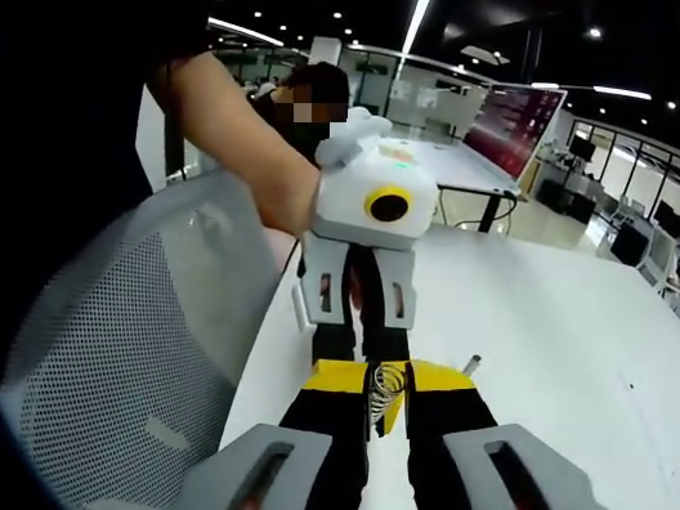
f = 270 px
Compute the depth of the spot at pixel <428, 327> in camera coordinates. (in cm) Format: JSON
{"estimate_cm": 34.9}

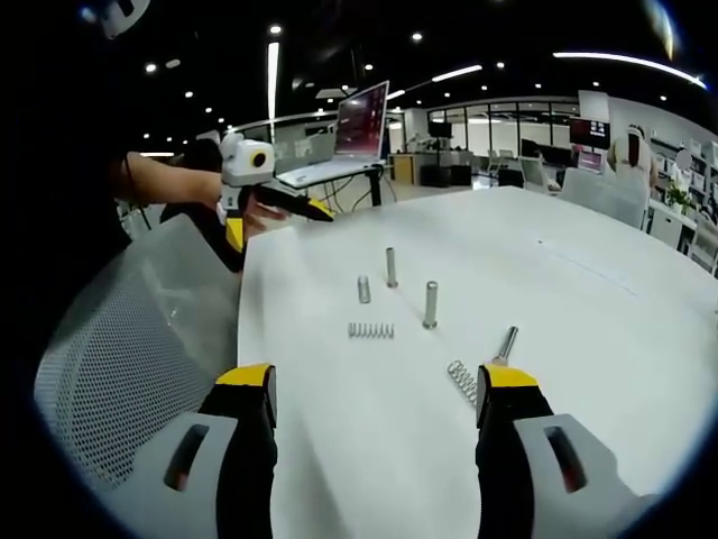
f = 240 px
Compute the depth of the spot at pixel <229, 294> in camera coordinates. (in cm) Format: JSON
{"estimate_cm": 35.5}

